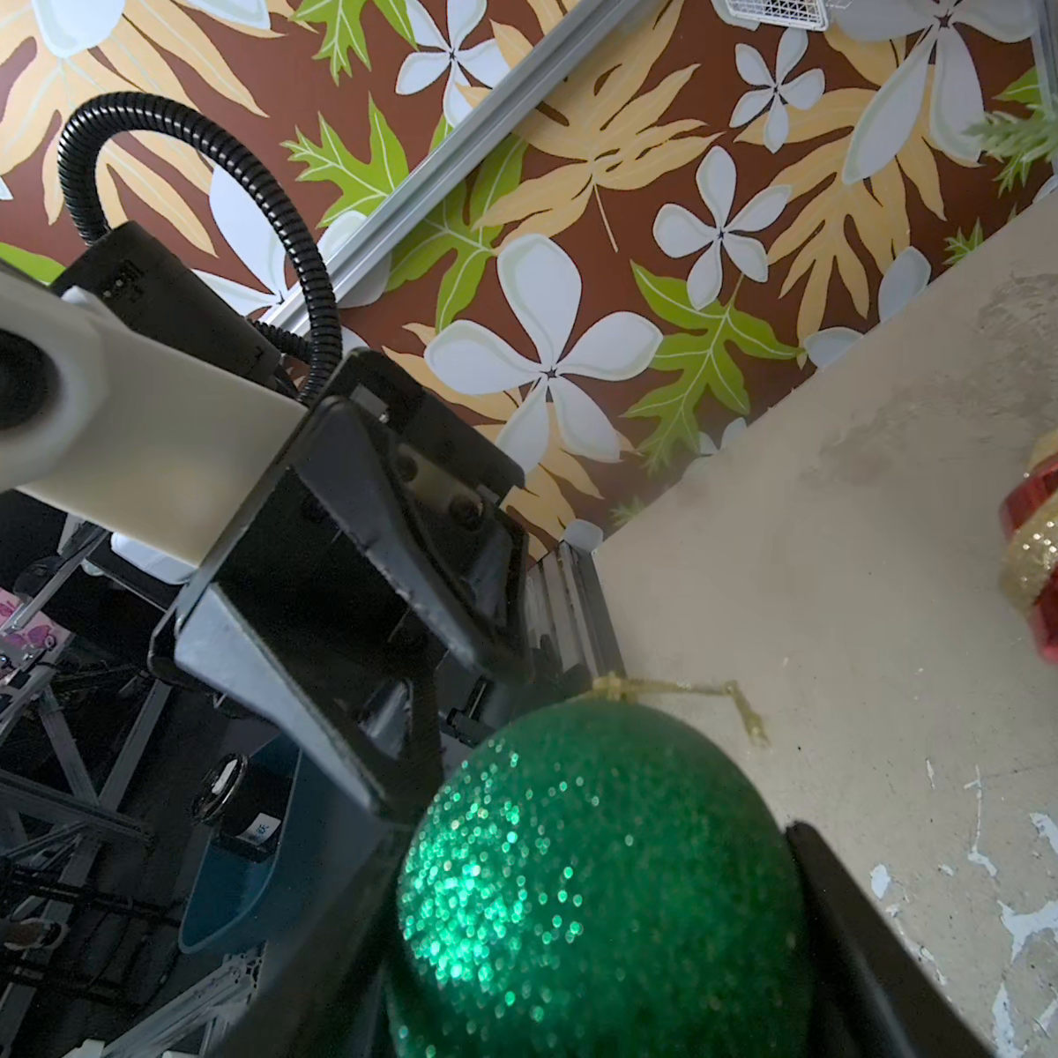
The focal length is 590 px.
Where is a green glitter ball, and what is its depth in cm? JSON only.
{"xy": [601, 901], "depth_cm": 6.5}
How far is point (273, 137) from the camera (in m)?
0.513
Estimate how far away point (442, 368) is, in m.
0.651
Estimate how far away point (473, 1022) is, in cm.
6.4
